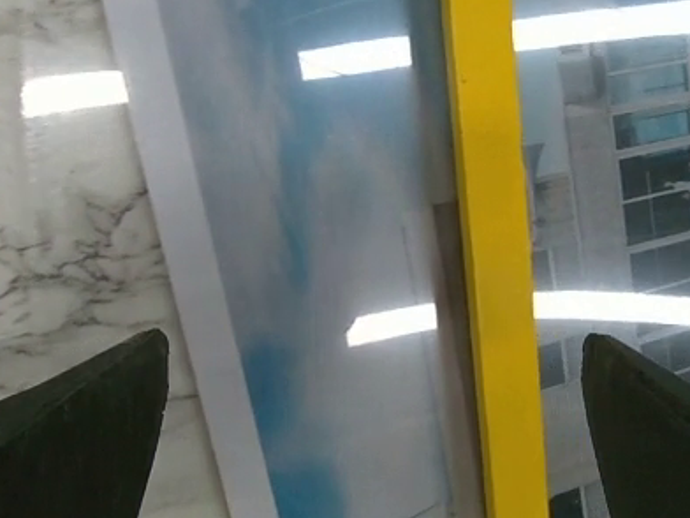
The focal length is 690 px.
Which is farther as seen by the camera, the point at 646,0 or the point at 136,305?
the point at 646,0

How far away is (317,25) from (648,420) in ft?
0.516

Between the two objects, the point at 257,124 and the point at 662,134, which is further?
the point at 662,134

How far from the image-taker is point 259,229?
0.219m

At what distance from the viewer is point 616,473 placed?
121 millimetres

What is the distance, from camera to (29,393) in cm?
11.1

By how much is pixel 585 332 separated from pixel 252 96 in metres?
0.145

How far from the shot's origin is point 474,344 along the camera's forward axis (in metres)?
0.225

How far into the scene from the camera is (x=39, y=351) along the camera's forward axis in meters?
0.213

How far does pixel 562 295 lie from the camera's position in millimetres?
246

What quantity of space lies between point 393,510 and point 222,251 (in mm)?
109

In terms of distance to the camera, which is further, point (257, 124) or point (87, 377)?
point (257, 124)

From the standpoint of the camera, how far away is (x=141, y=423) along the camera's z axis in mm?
137

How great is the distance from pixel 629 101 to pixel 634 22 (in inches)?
1.10

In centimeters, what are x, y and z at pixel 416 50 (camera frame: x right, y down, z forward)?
(2.3, -6.7, 22.3)

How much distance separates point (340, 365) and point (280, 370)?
20mm

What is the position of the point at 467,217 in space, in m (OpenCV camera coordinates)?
(0.039, -0.013, 0.215)

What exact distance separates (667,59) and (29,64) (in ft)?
0.697

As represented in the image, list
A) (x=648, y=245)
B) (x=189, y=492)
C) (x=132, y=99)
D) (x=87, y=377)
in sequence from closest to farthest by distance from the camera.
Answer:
(x=87, y=377), (x=132, y=99), (x=189, y=492), (x=648, y=245)

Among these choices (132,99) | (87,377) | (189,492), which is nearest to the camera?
(87,377)

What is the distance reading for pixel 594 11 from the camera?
0.770ft

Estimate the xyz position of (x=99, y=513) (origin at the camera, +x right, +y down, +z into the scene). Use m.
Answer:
(-0.041, 0.043, 0.119)

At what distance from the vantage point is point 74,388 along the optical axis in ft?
0.368
